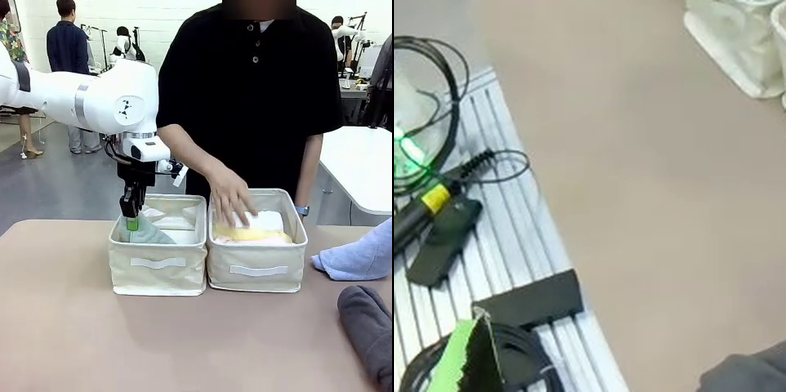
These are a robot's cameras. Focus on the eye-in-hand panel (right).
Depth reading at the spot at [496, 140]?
107.5 cm.
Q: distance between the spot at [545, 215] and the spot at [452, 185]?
17.7 cm.
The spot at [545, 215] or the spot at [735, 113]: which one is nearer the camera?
The spot at [735, 113].
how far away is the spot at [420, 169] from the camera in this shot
105.1 cm.
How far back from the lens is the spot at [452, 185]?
102.0 cm.
